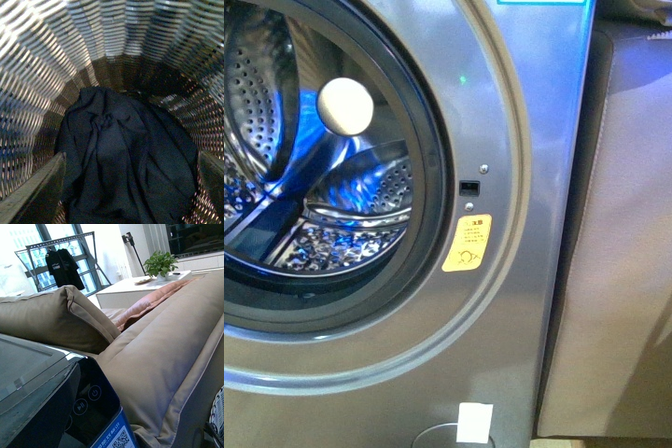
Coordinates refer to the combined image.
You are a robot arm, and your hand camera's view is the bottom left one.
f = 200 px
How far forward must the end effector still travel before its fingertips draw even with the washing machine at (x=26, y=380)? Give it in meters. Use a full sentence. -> Projected onto the approach axis, the distance from the fingertips to the washing machine at (x=26, y=380) comes to 0.095 meters.
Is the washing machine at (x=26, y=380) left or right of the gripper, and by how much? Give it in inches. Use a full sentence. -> To be in line with the washing machine at (x=26, y=380), the fingertips should slide 5.7 inches to the left.
